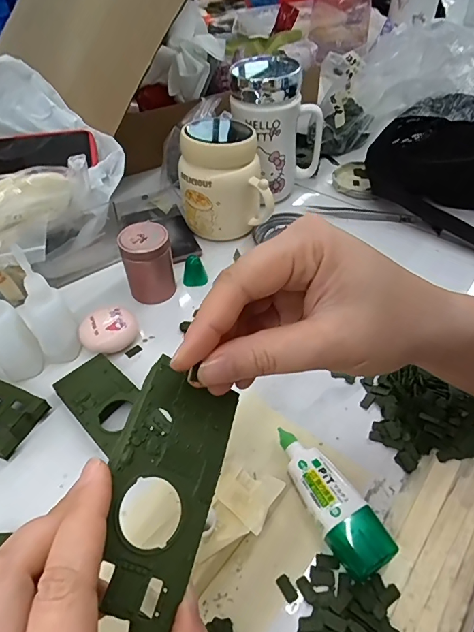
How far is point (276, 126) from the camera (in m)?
0.429
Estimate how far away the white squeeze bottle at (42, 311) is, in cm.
32.2
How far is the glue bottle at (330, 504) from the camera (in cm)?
26.3
